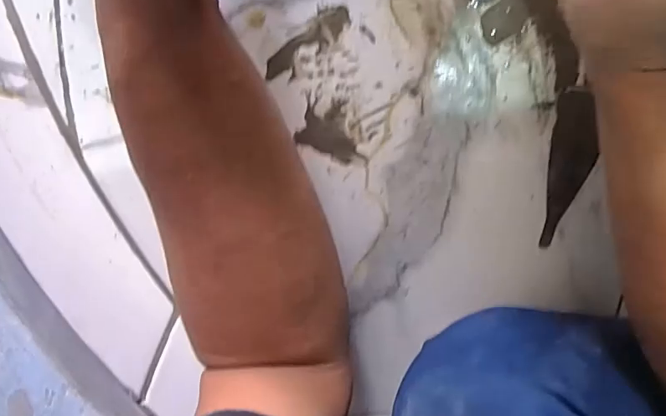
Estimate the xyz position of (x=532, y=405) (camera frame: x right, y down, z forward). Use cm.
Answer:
(10.0, 10.9, 24.9)

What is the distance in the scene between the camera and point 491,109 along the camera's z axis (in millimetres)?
295

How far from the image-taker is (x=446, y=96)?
0.293 m

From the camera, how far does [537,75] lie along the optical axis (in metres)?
0.282

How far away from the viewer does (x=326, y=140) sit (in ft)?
1.029

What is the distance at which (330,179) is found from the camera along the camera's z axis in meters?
0.326

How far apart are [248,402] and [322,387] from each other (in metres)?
0.049

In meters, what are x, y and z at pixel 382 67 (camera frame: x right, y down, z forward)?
(0.026, -0.080, 0.289)

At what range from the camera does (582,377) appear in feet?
0.876

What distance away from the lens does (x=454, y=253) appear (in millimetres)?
347

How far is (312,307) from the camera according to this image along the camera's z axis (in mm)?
282

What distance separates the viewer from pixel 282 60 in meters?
0.291

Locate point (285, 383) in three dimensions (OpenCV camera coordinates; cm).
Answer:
(-3.1, 9.7, 28.0)
